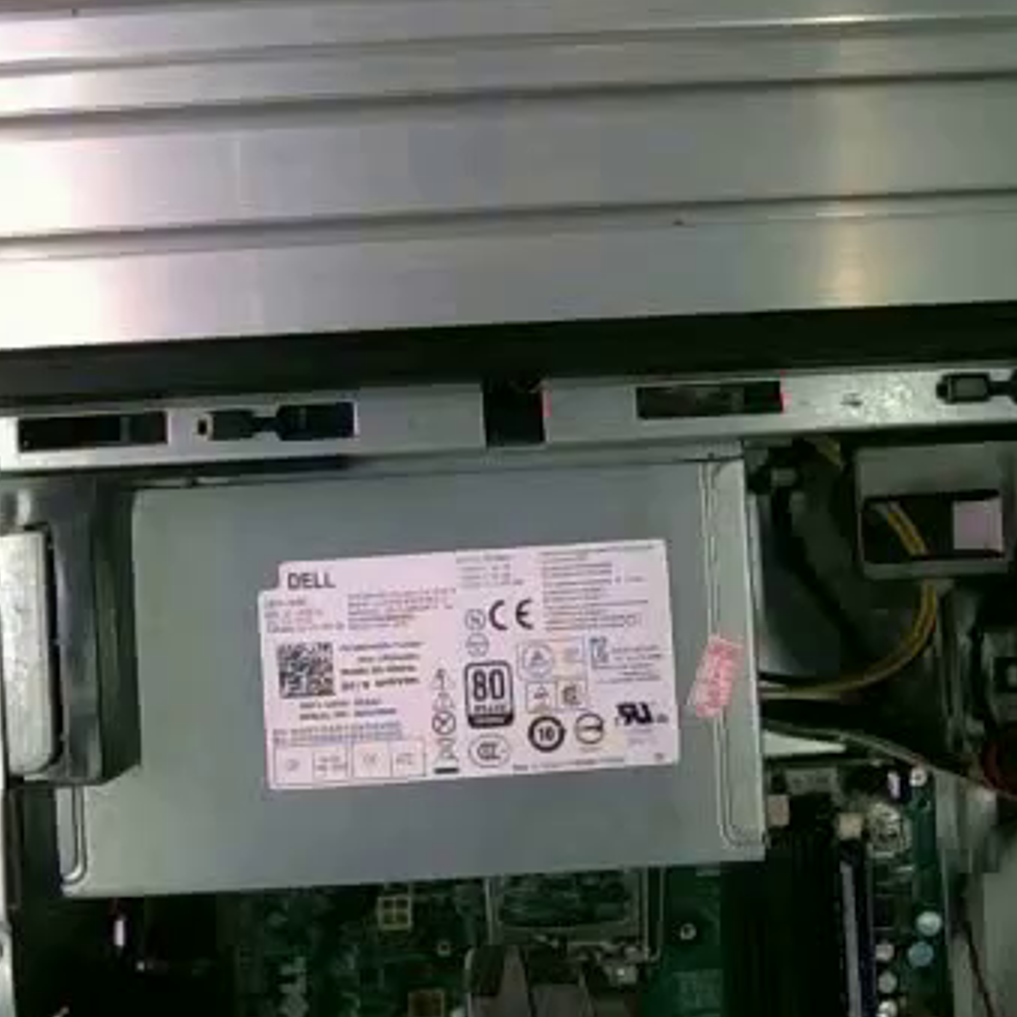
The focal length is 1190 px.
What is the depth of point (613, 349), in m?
0.21
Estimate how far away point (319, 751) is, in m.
0.22
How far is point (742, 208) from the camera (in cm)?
38.9
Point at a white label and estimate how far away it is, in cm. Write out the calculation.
Location: (487, 661)
Opposite edges: (264, 679), (671, 651)
Apparent size = sqrt((671 - 264)**2 + (679 - 651)**2) = 408 px
Actual size ~ 7.7 cm
Distance from the camera = focal length * actual size / apparent size = 1190 * 7.7 / 408 = 22.5 cm
